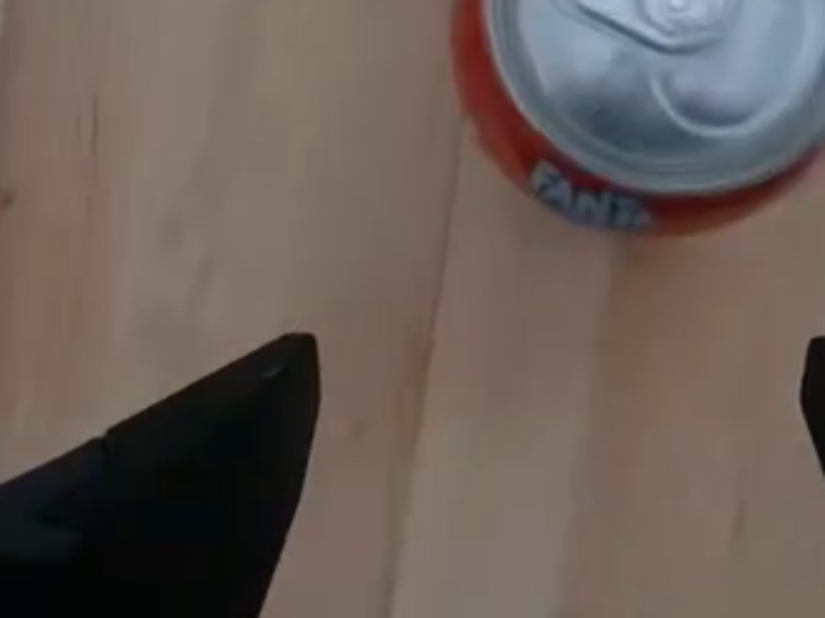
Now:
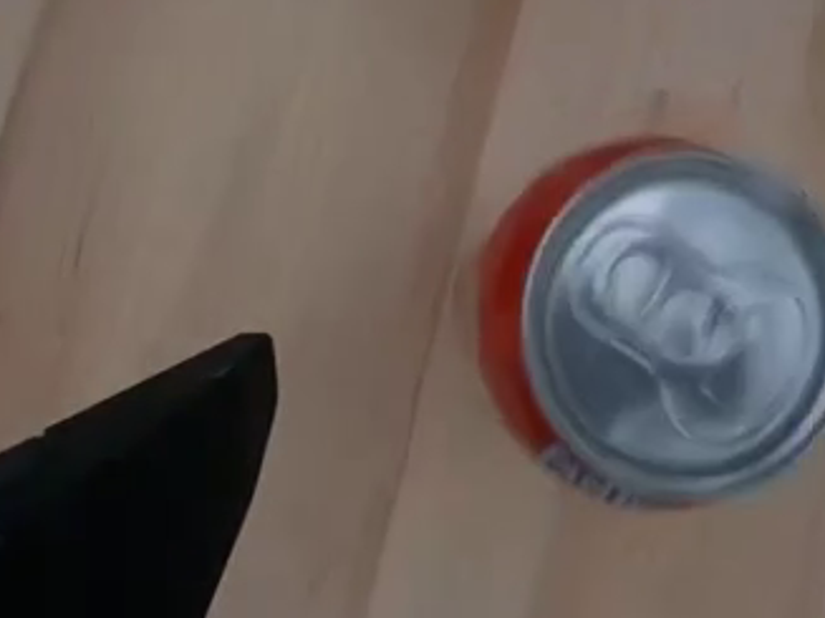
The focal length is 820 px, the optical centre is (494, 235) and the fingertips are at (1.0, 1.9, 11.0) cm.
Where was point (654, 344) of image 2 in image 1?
[637, 25]
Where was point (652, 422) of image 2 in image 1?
[650, 117]
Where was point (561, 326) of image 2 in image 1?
[533, 25]
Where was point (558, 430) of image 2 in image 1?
[545, 141]
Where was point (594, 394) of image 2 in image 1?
[580, 95]
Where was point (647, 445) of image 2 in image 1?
[652, 144]
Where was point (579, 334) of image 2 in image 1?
[553, 27]
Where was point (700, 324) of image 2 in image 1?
out of view
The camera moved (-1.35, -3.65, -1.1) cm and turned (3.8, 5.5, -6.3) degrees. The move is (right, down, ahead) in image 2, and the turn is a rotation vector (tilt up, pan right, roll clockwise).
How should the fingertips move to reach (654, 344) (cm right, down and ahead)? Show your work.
Same point in image 1: (637, 25)
Lens distortion: small
With the camera's turn undone = (637, 25) rotated by (-3.8, -5.5, 6.3) degrees = (574, 96)
Shift in y = 96 - 344 = -248 px
Pixels from centre = 96 - 235 = -139 px
Depth = (focal length · move down - pixels from centre · move ahead) / shift = (820 · (-3.65) - (-139) · (-1.1)) / (-248) = (-2993 - 152.9) / (-248) = -3145.9 / (-248) = 12.7 cm
Right of the camera = (x - centre x) · depth / focal length = (654 - 494) · 12.7 / 820 = 2.5 cm
Down from the camera = (y - centre y) · depth / focal length = (344 - 235) · 12.7 / 820 = 1.7 cm
Offset = (right, down, depth) - fingertips = (2.5, 1.7, 12.7) - (1.0, 1.9, 11.0) = (1.5, -0.2, 1.7) cm
Between the fingers? no
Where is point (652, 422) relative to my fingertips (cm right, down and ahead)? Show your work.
Same point in image 1: (650, 117)
Lens distortion: small
With the camera's turn undone = (650, 117) rotated by (-3.8, -5.5, 6.3) degrees = (578, 186)
Shift in y = 186 - 422 = -236 px
Pixels from centre = 186 - 235 = -49 px
Depth = (focal length · move down - pixels from centre · move ahead) / shift = (820 · (-3.65) - (-49) · (-1.1)) / (-236) = (-2993 - 53.9) / (-236) = -3046.9 / (-236) = 12.9 cm
Right of the camera = (x - centre x) · depth / focal length = (652 - 494) · 12.9 / 820 = 2.5 cm
Down from the camera = (y - centre y) · depth / focal length = (422 - 235) · 12.9 / 820 = 2.9 cm
Offset = (right, down, depth) - fingertips = (2.5, 2.9, 12.9) - (1.0, 1.9, 11.0) = (1.5, 1.0, 1.9) cm
Between the fingers? maybe
